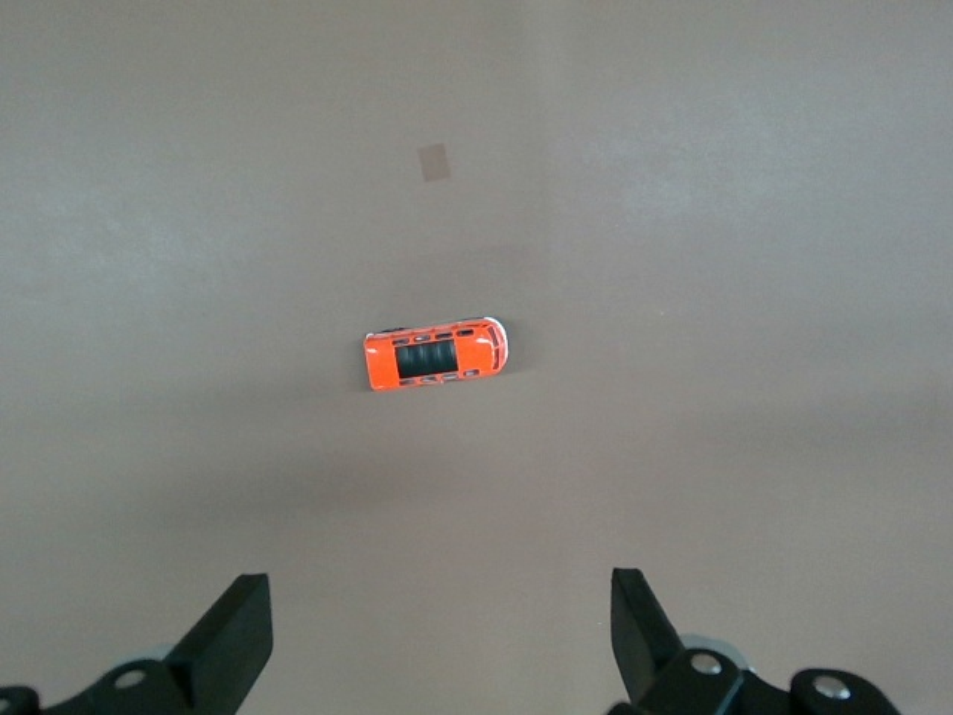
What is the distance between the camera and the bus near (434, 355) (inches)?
I'd estimate 19.0 inches.

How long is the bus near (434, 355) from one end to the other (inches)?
4.7 inches or so.

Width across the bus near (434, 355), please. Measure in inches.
Probably around 1.9 inches.

